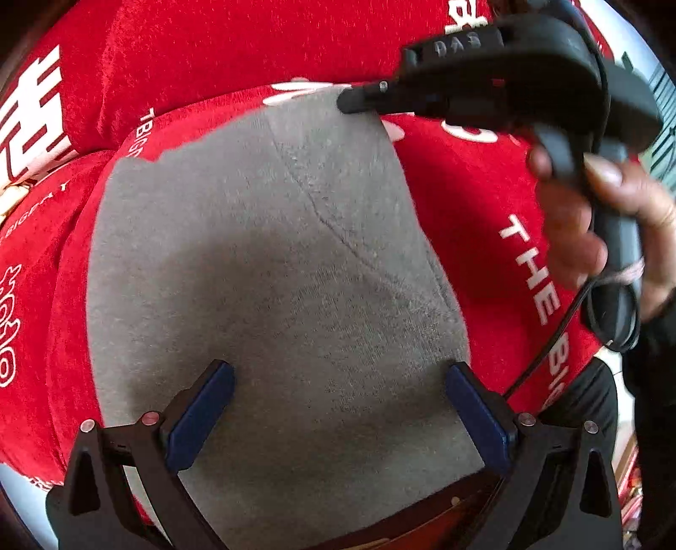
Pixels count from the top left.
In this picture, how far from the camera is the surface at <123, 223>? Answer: Approximately 0.127 m.
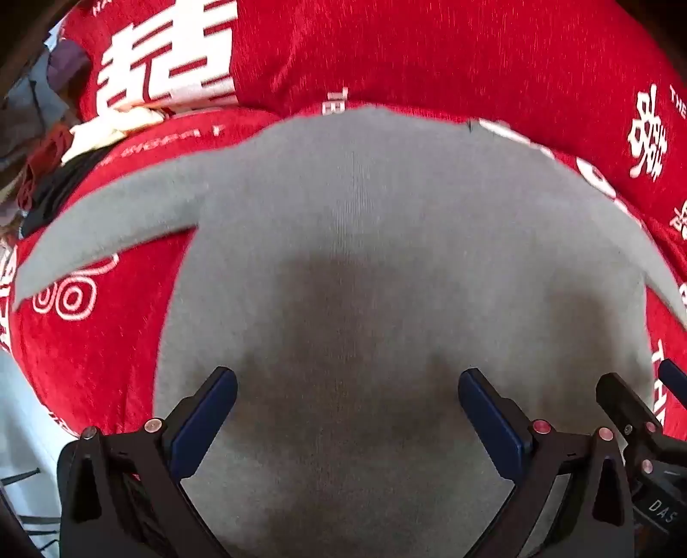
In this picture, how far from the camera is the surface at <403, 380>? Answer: Approximately 0.127 m.
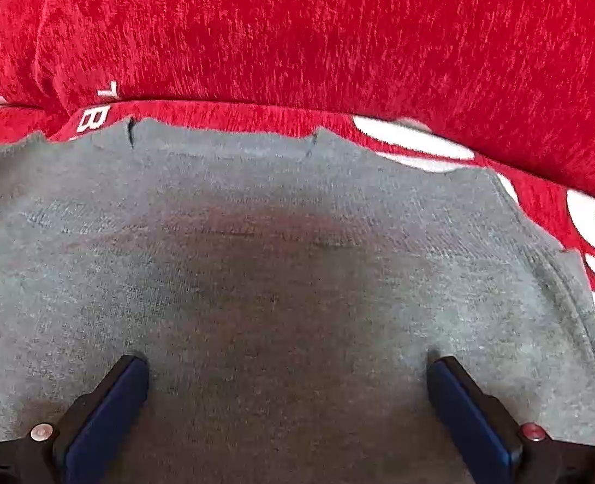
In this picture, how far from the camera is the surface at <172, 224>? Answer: Approximately 0.144 m.
